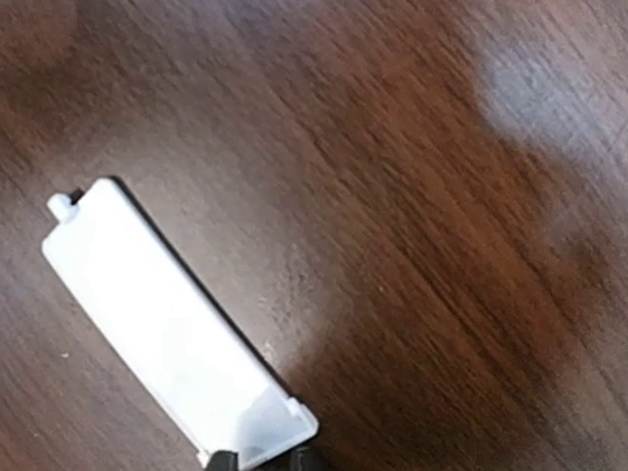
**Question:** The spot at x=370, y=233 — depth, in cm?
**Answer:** 8.6 cm

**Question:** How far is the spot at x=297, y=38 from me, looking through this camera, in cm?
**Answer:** 8.1 cm

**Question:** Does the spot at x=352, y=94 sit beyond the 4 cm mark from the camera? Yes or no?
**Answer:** yes

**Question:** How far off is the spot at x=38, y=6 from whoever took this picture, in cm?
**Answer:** 8.9 cm

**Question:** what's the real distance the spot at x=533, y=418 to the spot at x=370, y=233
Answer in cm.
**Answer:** 4.5 cm

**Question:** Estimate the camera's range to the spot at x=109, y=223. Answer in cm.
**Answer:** 9.6 cm

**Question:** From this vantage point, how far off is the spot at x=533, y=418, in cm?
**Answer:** 8.6 cm

